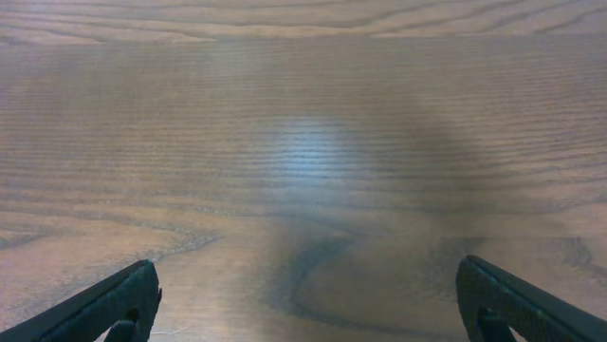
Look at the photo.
Q: I want the depth gap: how far behind the spot at pixel <443, 239> is the spot at pixel <130, 62> in m?
A: Relative to the spot at pixel <443, 239>, the spot at pixel <130, 62> is further back by 0.084 metres.
Q: I want the depth gap: how far behind the spot at pixel <182, 215> is the spot at pixel <330, 111> in m?
A: Relative to the spot at pixel <182, 215>, the spot at pixel <330, 111> is further back by 0.035 metres.
Q: I want the depth gap: how far behind the spot at pixel <535, 123> is the spot at pixel <36, 61> in m?
A: Relative to the spot at pixel <535, 123>, the spot at pixel <36, 61> is further back by 0.052 metres.
Q: Camera-to-spot at pixel <56, 262> range in m?
A: The range from the camera to the spot at pixel <56, 262> is 0.185 metres.
